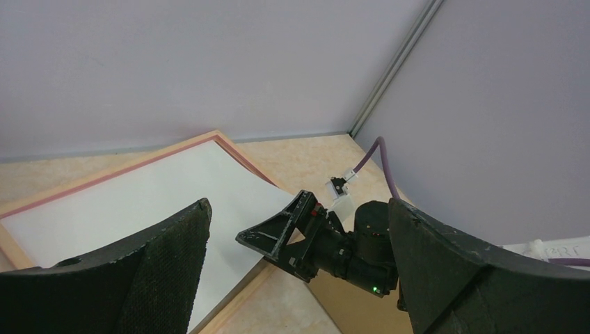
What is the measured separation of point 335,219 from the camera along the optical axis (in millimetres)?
438

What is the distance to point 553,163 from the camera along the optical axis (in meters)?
0.670

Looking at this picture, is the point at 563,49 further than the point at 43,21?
Yes

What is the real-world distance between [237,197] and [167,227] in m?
0.531

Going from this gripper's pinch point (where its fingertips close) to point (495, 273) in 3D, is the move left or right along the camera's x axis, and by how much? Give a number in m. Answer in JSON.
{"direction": "right", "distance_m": 0.044}

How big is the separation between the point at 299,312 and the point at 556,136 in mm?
671

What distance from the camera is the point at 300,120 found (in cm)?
88.2

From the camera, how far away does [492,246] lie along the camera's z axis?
3.52 inches

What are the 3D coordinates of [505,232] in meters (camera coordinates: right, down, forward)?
(0.524, 0.166, 0.759)

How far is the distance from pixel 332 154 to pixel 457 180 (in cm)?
35.6

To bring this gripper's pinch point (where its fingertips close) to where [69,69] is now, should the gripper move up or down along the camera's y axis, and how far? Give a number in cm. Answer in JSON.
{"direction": "up", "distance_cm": 17.2}

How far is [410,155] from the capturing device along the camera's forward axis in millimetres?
932

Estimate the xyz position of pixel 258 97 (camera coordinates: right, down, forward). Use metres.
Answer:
(-0.100, -0.168, 0.727)

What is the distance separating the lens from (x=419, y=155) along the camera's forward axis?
2.979 ft

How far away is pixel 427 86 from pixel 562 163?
1.217 feet

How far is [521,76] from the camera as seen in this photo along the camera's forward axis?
2.278ft

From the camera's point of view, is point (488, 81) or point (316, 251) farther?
point (488, 81)

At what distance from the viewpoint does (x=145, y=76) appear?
1.770ft

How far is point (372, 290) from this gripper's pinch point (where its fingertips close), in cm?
27.5

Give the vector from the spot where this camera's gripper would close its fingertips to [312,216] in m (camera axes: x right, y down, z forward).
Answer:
(0.017, 0.049, 0.269)

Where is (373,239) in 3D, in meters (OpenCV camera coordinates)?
(0.081, 0.080, 0.334)

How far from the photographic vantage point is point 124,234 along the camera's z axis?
475mm

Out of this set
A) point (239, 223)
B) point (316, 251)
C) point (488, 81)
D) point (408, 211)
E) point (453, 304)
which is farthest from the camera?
point (488, 81)

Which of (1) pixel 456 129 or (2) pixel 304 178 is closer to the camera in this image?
(2) pixel 304 178

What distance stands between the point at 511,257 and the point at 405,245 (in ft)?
0.155

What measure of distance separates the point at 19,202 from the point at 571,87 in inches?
40.92

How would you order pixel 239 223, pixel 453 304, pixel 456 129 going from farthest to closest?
pixel 456 129 > pixel 239 223 > pixel 453 304
